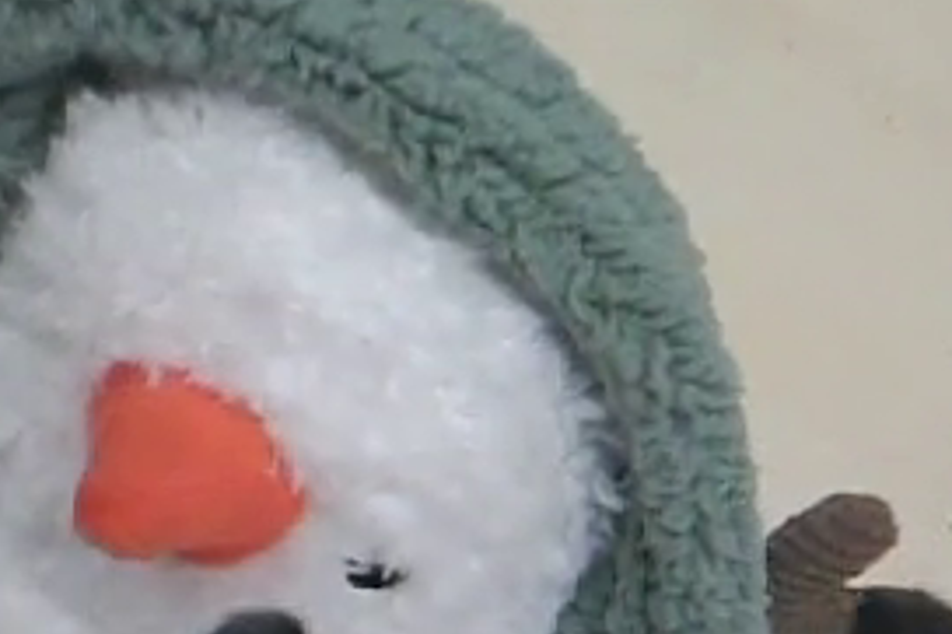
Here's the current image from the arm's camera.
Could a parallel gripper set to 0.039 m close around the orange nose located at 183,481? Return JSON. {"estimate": true}
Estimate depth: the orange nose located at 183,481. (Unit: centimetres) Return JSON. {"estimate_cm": 20.7}
